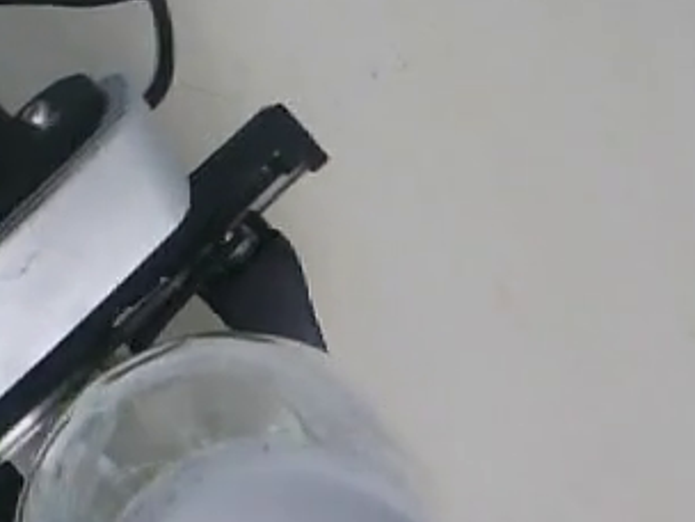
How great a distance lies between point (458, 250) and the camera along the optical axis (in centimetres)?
37.7

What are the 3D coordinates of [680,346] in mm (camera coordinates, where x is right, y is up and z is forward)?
(110, -29, 383)

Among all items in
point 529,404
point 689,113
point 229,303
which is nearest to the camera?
point 229,303

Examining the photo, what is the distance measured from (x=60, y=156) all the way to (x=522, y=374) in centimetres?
21.2

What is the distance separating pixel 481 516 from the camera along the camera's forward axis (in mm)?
353

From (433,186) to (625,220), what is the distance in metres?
0.07

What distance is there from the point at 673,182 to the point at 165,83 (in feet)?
0.58

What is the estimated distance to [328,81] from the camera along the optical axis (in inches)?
15.16

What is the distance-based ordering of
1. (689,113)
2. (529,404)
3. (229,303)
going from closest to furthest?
1. (229,303)
2. (529,404)
3. (689,113)

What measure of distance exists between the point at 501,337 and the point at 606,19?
0.12 meters

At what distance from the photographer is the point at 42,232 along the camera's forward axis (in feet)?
0.63

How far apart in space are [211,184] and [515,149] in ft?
0.49

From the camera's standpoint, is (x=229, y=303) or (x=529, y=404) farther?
(x=529, y=404)

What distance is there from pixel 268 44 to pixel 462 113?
0.07 meters

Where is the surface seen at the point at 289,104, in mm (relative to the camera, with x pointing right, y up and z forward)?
(-20, 53, 380)

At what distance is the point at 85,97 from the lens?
0.20 meters

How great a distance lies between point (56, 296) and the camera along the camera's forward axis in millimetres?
196

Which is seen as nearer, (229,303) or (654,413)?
(229,303)

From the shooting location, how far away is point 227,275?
0.27m

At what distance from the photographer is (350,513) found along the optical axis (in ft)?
0.34

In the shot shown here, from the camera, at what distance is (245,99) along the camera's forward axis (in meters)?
0.38

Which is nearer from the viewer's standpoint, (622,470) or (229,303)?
(229,303)

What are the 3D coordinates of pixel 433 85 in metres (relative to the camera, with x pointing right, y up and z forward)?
(0.029, 0.060, 0.392)
